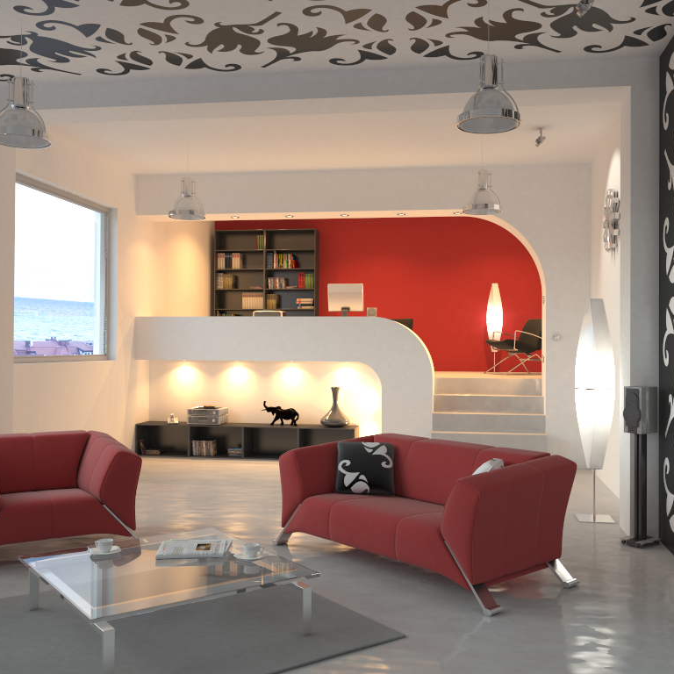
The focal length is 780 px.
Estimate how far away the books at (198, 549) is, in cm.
411.1
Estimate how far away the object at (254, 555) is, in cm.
399.6
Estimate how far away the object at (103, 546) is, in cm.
407.1
